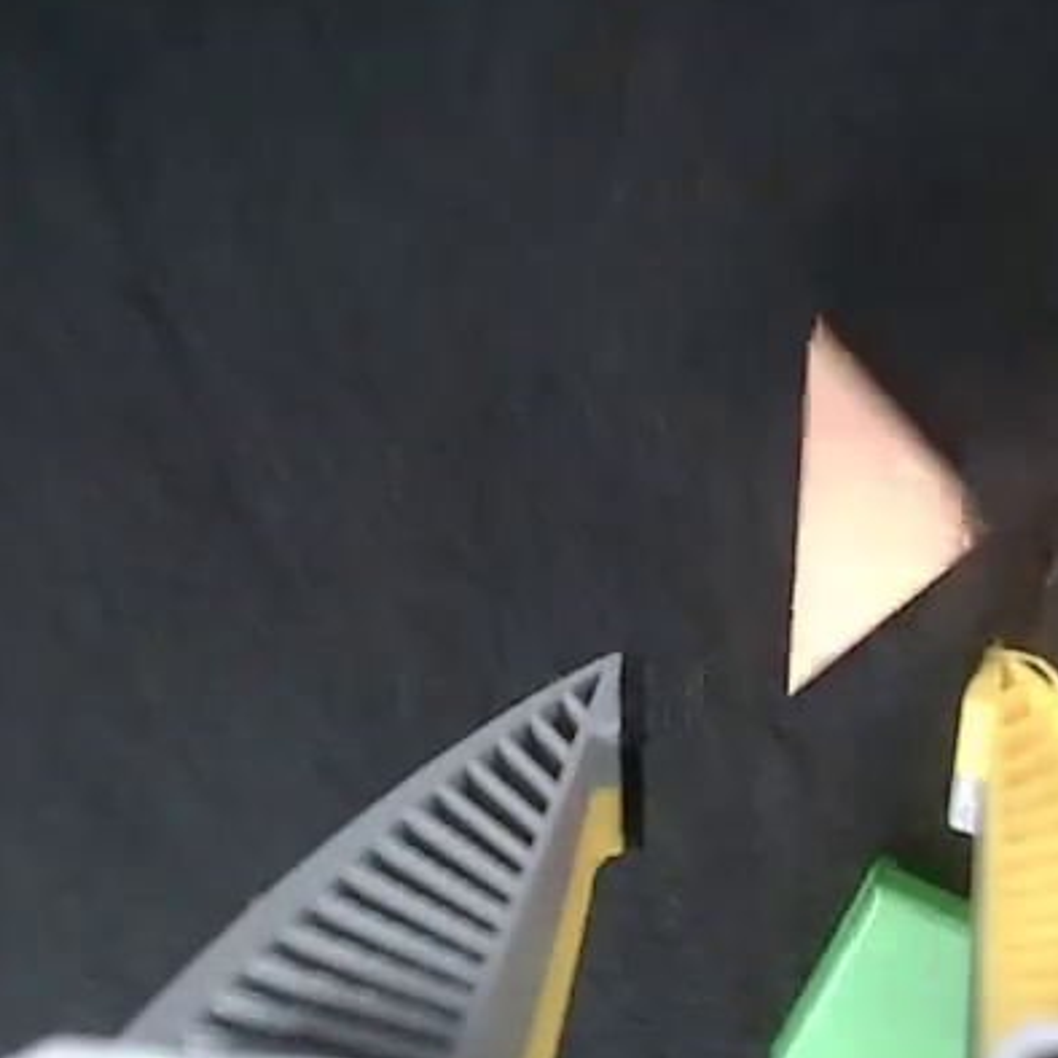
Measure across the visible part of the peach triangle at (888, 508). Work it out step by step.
Real size ~ 2.2 cm
Opposite edges: (800, 504), (977, 514)
Apparent size = sqrt((977 - 800)**2 + (514 - 504)**2) = 177 px
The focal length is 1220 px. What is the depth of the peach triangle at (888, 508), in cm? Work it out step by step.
Distance from the camera = focal length * real size / apparent size = 1220 * 2.2 / 177 = 15.2 cm
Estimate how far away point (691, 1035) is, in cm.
18.1
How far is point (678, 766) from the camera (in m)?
0.173
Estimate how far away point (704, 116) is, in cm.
15.6
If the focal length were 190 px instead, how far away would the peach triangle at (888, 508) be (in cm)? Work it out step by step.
Distance from the camera = focal length * real size / apparent size = 190 * 2.2 / 177 = 2.4 cm
